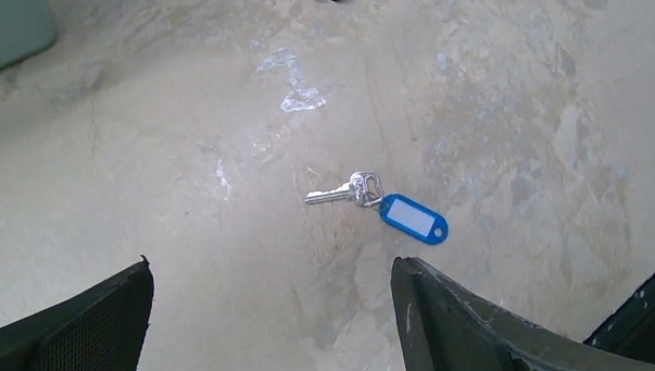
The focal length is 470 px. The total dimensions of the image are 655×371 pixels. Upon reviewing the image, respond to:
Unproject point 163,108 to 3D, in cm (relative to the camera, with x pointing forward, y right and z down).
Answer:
(33.7, -12.1, -5.7)

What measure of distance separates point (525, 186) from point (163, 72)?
0.277m

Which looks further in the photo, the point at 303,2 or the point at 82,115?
the point at 303,2

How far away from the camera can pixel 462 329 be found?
0.095 m

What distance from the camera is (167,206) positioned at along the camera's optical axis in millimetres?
314

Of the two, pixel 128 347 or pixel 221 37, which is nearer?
pixel 128 347

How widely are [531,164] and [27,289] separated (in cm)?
35.3

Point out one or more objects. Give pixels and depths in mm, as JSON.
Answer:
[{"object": "table", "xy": [108, 185], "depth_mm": 316}]

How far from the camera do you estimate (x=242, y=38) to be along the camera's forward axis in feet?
1.182

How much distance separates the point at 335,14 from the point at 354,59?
4.4 cm

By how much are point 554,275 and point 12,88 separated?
16.08 inches

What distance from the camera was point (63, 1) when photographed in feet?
1.188

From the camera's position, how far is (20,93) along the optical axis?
33.5 centimetres

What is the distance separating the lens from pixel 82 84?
0.340m

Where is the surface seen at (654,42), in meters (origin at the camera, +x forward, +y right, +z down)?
(0.380, 0.258, -0.112)

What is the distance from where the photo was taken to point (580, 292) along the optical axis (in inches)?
12.31

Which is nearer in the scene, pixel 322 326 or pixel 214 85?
pixel 322 326

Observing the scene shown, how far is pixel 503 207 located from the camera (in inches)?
12.92
